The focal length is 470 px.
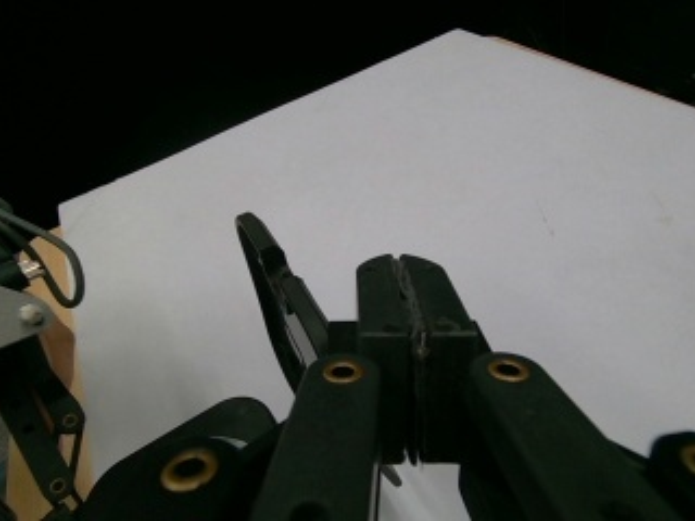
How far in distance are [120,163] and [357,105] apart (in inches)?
20.85

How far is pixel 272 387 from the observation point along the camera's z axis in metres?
0.275

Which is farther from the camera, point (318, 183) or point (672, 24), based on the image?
point (672, 24)

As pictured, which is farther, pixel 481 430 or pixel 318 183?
pixel 318 183

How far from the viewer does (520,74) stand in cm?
46.5

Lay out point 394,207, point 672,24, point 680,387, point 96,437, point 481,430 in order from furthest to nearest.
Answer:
point 672,24
point 394,207
point 96,437
point 680,387
point 481,430

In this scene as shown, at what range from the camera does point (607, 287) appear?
0.278m

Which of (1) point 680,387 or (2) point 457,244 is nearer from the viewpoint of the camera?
(1) point 680,387

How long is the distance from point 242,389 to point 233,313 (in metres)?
0.059

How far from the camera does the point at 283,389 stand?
0.896ft

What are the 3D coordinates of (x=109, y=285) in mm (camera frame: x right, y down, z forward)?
(-181, 19, 361)

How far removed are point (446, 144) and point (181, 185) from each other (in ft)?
0.797

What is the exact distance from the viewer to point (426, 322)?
79 mm

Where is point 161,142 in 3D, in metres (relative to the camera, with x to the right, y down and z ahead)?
(-0.325, -0.207, 0.829)

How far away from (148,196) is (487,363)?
16.66 inches

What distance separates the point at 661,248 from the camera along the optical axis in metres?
0.289

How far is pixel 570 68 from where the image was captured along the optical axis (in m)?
0.457

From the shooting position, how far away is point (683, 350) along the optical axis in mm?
242

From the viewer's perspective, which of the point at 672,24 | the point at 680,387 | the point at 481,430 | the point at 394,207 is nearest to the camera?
the point at 481,430

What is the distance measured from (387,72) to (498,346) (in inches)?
14.35

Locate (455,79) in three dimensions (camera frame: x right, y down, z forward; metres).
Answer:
(0.111, -0.187, 0.482)

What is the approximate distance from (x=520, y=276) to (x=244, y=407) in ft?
0.632

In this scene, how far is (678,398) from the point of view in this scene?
227mm
